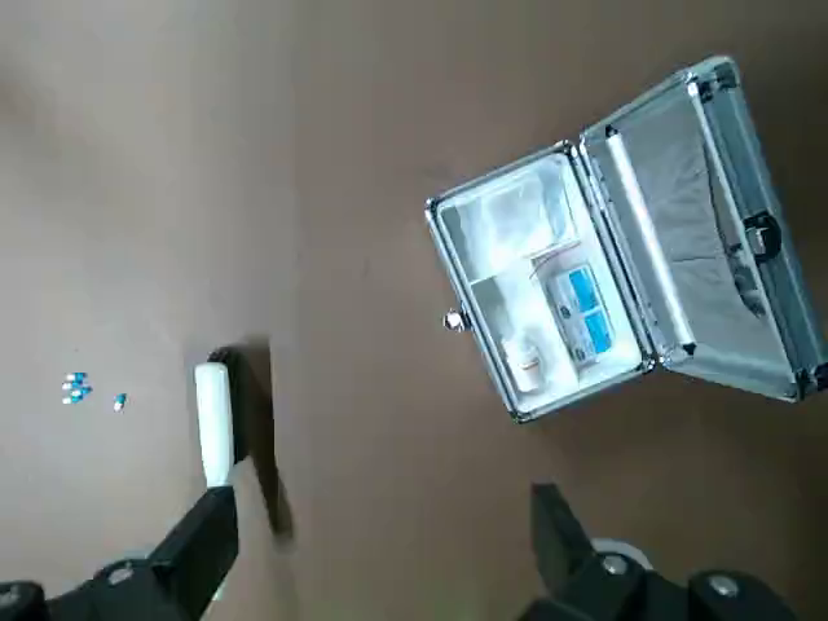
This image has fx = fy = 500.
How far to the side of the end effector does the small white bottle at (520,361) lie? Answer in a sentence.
I need to move sideways to line up with the small white bottle at (520,361), and the move is 0.117 m to the right.

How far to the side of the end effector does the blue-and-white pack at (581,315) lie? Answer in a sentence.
I need to move sideways to line up with the blue-and-white pack at (581,315), and the move is 0.184 m to the right.

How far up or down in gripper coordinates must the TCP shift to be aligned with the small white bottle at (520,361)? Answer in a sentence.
In gripper coordinates, the vertical correction needed to align with the small white bottle at (520,361) is 0.039 m down.

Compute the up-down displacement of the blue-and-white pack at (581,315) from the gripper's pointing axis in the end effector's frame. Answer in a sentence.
In the eye-in-hand camera, the up/down gap between the gripper's aim and the blue-and-white pack at (581,315) is 0.008 m up.

